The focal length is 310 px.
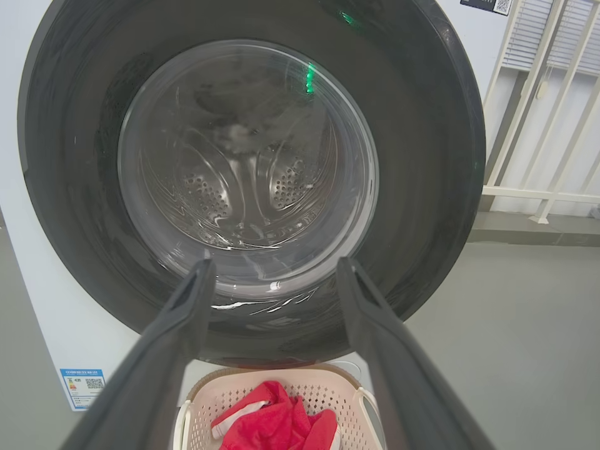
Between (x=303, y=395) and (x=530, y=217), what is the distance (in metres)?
1.650

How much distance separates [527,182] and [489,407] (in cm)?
124.9

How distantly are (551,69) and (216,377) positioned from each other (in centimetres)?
174.2

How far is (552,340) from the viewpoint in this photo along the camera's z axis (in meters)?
1.014

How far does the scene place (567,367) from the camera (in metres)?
0.914

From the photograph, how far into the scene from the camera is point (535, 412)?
739 mm

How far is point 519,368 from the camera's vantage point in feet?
2.842

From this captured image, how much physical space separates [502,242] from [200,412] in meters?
1.625

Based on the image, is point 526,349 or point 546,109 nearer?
point 526,349

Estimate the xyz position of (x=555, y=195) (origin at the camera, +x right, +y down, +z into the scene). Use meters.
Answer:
(1.265, -0.146, 1.574)

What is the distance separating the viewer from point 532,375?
85.1 cm

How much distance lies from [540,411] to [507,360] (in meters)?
0.159

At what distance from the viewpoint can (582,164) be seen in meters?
1.553

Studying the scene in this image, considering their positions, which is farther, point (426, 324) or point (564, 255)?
point (564, 255)

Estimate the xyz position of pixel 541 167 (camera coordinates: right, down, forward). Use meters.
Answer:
(1.171, -0.280, 1.545)

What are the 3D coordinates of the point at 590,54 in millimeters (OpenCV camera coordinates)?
(1214, -713, 1319)

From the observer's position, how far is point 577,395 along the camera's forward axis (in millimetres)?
814

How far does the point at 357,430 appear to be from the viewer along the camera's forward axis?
1.686 feet

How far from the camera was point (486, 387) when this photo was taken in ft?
2.555

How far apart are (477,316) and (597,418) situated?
0.381m

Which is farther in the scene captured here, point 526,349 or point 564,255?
point 564,255
